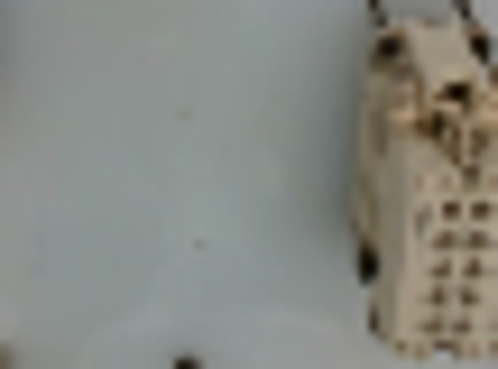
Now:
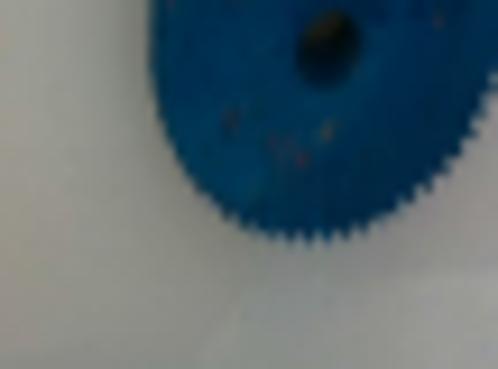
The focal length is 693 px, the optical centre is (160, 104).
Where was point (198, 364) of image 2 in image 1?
out of view
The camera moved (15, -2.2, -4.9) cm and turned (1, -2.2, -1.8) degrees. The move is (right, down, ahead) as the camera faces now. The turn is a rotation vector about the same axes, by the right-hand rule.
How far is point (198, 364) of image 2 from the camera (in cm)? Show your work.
Match in image 1: out of view, so can't triangulate
Depth by eye ≈ 28.4 cm
